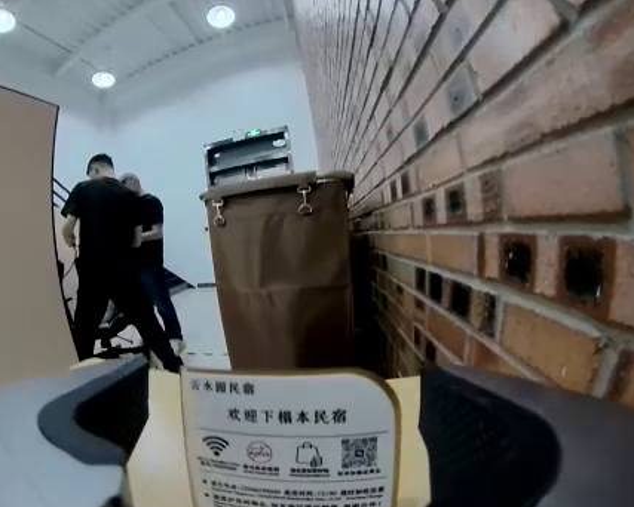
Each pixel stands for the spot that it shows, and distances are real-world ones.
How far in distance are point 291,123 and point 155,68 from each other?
4.003 meters

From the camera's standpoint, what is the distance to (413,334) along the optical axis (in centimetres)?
44.3

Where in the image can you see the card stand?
(291, 466)

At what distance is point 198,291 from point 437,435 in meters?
5.004

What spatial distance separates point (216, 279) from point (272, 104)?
15.415 ft

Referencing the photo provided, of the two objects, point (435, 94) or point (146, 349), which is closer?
point (435, 94)

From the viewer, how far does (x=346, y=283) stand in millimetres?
541

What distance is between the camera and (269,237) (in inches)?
20.89

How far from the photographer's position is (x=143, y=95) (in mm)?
3817

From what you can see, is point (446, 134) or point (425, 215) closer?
point (446, 134)

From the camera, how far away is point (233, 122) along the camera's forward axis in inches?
160.03

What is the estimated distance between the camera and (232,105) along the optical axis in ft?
13.136

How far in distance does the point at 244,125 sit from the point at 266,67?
4.678 feet

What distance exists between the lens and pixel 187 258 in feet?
14.416

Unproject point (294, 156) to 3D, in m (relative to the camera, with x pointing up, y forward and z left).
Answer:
(1.924, 4.199, 0.404)

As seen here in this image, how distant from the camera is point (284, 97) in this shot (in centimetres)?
401.2

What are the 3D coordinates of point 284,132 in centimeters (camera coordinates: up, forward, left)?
(243.4, 413.4, 60.0)

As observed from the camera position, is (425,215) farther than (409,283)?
No
